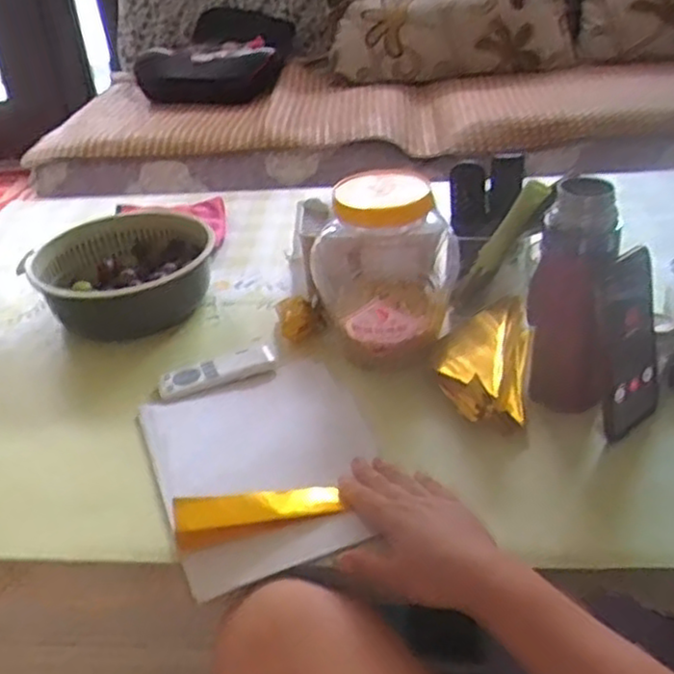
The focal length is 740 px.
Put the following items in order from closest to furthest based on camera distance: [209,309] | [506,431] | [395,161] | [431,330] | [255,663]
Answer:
[255,663], [506,431], [431,330], [209,309], [395,161]

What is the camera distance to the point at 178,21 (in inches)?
84.72

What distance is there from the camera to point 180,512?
0.59 metres

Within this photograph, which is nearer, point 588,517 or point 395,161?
point 588,517

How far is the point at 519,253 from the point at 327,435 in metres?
0.30

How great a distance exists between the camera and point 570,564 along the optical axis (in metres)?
0.59

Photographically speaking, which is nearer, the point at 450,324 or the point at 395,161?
the point at 450,324

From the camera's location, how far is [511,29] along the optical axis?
1.94 meters

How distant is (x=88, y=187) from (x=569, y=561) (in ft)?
4.77

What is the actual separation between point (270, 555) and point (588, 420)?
31.0 cm

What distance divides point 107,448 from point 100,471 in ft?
0.09

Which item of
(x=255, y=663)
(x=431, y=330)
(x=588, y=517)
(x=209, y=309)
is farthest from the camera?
(x=209, y=309)

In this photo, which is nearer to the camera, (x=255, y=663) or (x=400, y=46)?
(x=255, y=663)

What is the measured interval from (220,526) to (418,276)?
0.35 m

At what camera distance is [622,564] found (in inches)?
22.70

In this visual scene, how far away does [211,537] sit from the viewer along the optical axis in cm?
59.6

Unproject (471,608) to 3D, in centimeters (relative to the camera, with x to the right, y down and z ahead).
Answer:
(9.2, 18.6, 51.1)

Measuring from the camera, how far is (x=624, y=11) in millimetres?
2038

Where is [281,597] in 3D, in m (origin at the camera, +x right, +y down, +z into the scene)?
(-0.041, 0.194, 0.553)

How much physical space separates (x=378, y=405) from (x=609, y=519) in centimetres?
22.8

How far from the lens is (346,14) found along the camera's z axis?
6.498 feet

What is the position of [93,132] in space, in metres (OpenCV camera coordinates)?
(-0.597, -0.502, 1.795)

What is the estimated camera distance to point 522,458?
657 mm
